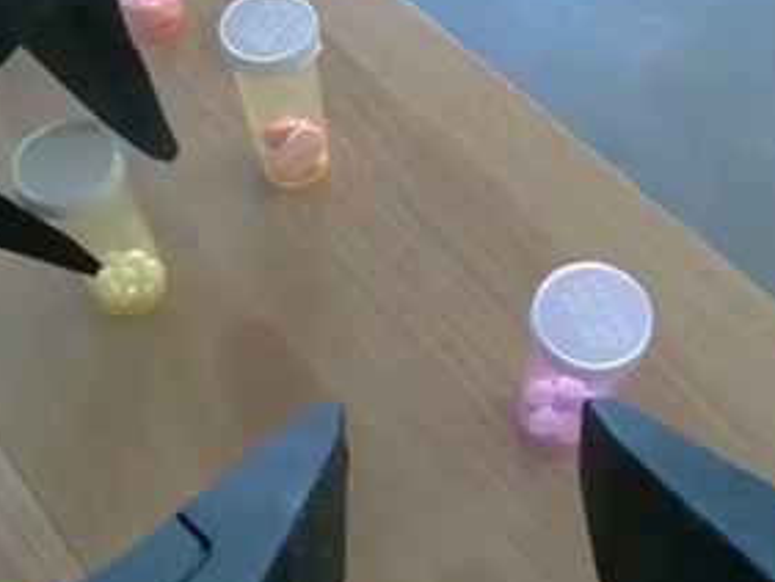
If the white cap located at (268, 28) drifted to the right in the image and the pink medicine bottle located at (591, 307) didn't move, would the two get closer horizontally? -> yes
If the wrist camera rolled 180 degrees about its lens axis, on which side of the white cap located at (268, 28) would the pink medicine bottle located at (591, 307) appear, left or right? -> left
